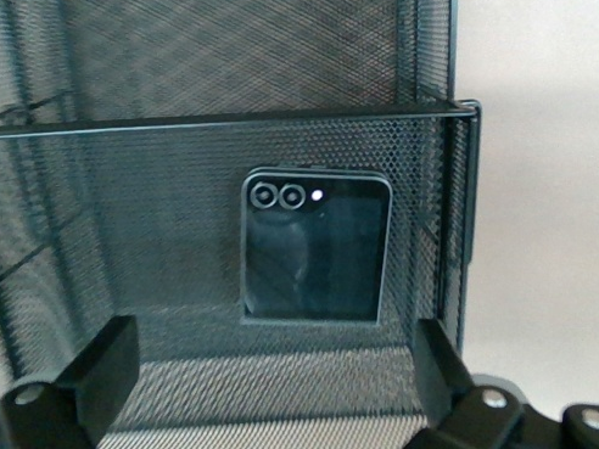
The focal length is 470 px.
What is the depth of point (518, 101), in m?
0.361
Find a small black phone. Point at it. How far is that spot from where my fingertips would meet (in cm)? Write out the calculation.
Where the fingertips would meet: pixel (281, 330), depth ≈ 16.4 cm
Small black phone: pixel (313, 223), depth ≈ 23.0 cm
Forward = object depth − fingertip depth = 23.0 − 16.4 = 6.6 cm
Right of the fingertips ≈ 1.1 cm
Down from the fingertips ≈ -2.8 cm
Distance = √(forward² + right² + down²) = √(6.6² + 1.1² + (-2.8)²) = 7.3 cm
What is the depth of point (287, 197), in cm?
22.8
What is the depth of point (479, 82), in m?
0.356
